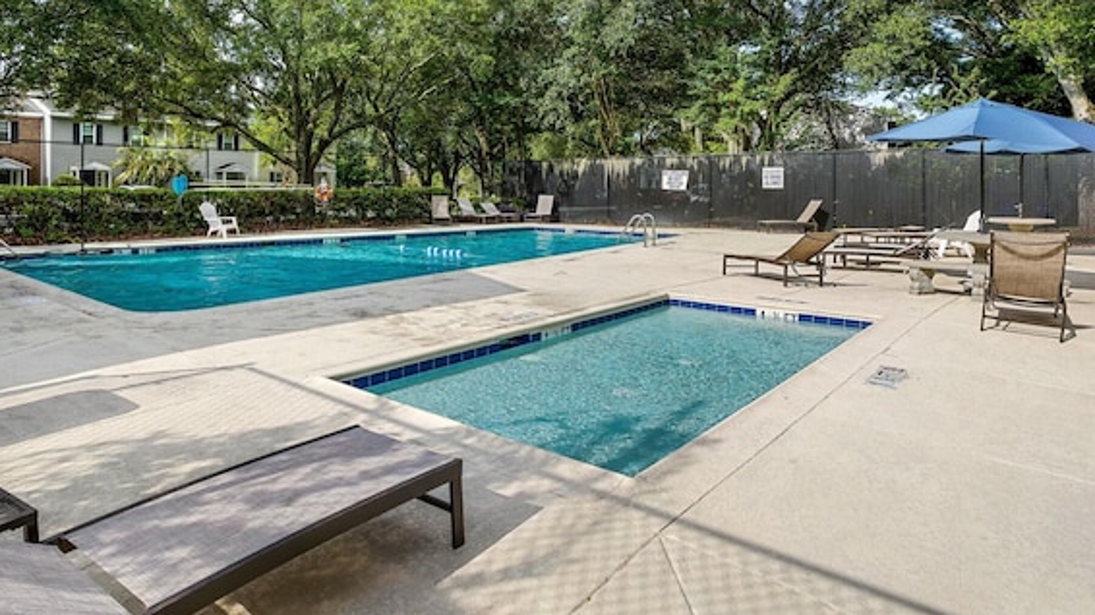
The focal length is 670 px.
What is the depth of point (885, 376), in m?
3.92
